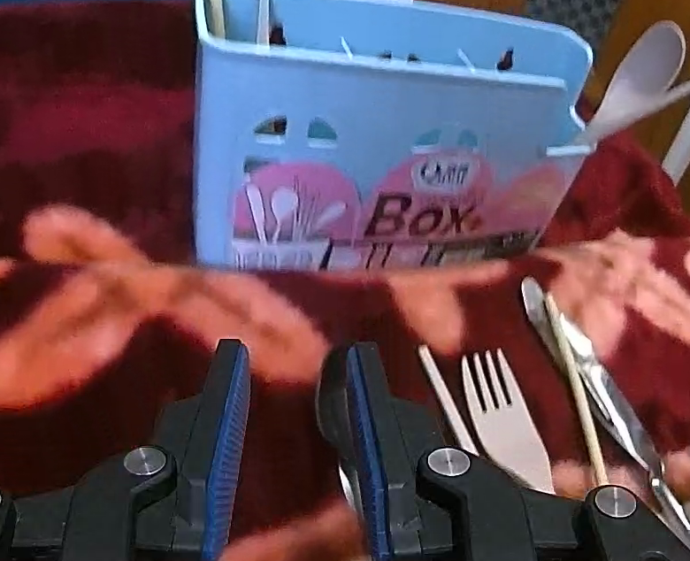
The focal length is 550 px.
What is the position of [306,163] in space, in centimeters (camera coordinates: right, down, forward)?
(-1.4, -4.4, 20.2)

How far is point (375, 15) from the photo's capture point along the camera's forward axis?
22.3 centimetres

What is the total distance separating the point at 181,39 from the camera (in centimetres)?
38.4

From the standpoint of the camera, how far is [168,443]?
8.6 cm

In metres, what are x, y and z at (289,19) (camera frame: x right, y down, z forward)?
(-0.023, -0.111, 0.215)

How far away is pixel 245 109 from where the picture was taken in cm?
18.2

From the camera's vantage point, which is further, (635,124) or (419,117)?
(635,124)

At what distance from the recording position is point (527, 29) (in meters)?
0.247

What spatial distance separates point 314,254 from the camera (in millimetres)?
243

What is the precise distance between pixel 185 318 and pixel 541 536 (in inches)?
6.54

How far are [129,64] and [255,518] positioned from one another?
0.315 meters

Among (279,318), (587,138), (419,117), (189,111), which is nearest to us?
(419,117)

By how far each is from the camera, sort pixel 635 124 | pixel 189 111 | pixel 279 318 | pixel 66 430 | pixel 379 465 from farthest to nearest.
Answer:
pixel 635 124 → pixel 189 111 → pixel 279 318 → pixel 66 430 → pixel 379 465

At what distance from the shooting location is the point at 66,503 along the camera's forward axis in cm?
7.4

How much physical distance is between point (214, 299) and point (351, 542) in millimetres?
111

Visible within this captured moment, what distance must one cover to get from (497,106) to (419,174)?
42mm

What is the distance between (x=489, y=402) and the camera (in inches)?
8.17

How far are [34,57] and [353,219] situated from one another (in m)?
0.285

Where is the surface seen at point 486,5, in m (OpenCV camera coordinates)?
(0.407, -0.744, 1.340)

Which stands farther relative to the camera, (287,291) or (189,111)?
(189,111)

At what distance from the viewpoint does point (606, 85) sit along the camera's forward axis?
1.358m

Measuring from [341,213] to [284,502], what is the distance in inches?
4.59

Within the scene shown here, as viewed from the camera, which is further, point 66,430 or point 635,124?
point 635,124
